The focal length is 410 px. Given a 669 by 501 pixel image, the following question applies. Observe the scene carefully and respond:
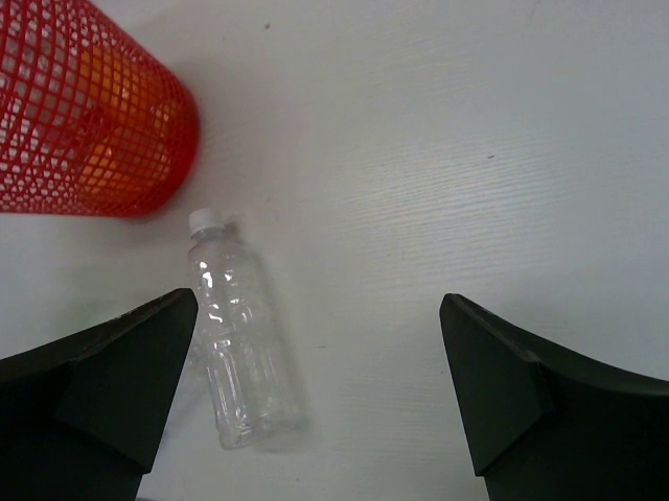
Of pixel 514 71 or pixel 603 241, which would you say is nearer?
pixel 603 241

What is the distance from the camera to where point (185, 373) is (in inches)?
16.72

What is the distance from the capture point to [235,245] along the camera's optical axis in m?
0.412

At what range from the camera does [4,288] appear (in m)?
0.579

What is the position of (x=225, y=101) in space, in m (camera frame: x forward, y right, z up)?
(0.435, -0.117, 0.166)

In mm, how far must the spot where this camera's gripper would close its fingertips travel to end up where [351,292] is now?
208

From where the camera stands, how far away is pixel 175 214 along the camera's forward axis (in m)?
0.451

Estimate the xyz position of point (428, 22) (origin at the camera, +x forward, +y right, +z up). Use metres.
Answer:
(0.348, 0.080, 0.201)

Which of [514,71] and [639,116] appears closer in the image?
[639,116]

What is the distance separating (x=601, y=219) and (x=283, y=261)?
0.847ft

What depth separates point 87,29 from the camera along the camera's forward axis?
314 mm

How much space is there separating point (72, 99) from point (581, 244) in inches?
15.21

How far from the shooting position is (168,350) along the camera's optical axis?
12.7 centimetres

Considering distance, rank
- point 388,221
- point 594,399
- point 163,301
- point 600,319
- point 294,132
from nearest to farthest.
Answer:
point 594,399
point 163,301
point 600,319
point 388,221
point 294,132

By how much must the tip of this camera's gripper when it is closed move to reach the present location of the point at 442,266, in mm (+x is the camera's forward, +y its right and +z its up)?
(176, 92, 9)

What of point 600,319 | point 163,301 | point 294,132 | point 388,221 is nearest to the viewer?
point 163,301

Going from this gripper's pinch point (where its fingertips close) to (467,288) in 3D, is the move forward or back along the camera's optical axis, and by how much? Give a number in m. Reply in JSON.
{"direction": "forward", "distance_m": 0.167}

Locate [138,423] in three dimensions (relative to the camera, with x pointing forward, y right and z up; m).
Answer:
(0.108, -0.053, -0.045)

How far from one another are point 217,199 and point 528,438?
1.287 feet

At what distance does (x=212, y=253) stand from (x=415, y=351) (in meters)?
0.221

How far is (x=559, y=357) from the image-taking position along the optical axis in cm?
8.6

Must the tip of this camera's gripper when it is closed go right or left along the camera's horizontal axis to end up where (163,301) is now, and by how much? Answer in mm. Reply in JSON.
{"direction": "left", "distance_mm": 49}

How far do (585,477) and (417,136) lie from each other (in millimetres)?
310

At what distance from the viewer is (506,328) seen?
106 millimetres

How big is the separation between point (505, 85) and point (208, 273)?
1.049 ft

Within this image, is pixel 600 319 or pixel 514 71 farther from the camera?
pixel 514 71

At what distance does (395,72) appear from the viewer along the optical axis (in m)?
0.357
